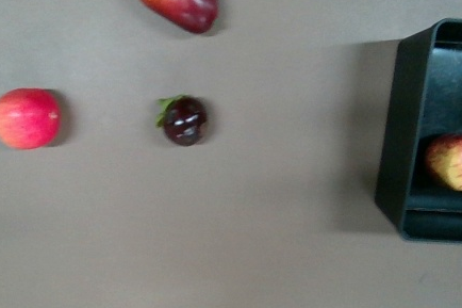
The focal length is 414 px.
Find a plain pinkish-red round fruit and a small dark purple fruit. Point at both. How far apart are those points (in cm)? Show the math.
Plain pinkish-red round fruit: pixel (25, 117), depth ≈ 48.7 cm
Small dark purple fruit: pixel (183, 119), depth ≈ 49.5 cm
Gap across the image ≈ 18.7 cm
Depth gap = 49.5 − 48.7 = 0.8 cm
Total distance = √(gap across the image² + depth gap²) = √(18.7² + 0.8²) = 18.7 cm
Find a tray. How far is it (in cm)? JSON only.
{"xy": [395, 140], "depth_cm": 50.6}
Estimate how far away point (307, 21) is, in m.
0.516
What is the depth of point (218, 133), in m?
0.551
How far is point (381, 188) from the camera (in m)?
0.542
